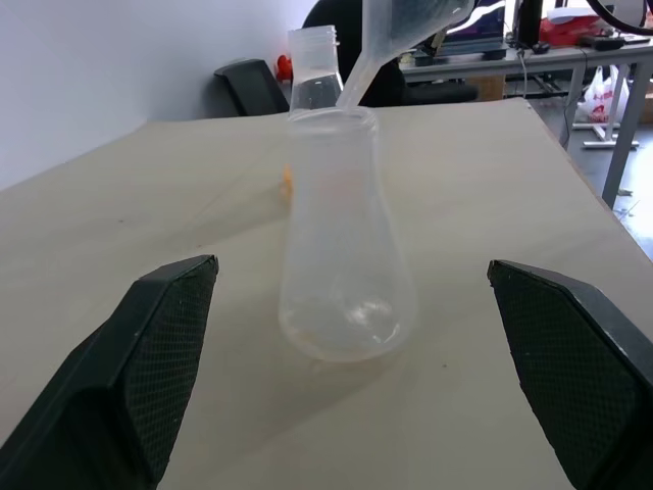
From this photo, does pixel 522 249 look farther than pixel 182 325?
Yes

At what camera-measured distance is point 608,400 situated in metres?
0.06

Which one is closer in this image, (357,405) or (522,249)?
(357,405)

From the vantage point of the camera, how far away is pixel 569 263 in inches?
11.65

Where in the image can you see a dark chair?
(251, 86)

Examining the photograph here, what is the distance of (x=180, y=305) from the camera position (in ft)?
0.25

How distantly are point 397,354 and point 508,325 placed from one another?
0.476 feet

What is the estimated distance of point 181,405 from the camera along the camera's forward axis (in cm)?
7.5

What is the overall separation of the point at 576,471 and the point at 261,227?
1.174 ft

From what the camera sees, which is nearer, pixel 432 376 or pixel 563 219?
pixel 432 376

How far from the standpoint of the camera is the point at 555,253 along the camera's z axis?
12.21 inches

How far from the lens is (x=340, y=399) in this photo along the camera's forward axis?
0.21 meters

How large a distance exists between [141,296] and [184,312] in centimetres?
1.0

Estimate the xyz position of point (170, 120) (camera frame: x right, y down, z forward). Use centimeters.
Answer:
(-35.5, -28.8, 92.0)

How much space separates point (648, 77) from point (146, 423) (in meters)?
1.43

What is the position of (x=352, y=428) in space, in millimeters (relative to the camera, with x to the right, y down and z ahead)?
(13, 90, 198)

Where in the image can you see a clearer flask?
(311, 67)

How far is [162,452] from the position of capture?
0.223ft

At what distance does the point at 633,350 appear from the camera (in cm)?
6.1

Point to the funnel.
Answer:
(407, 30)
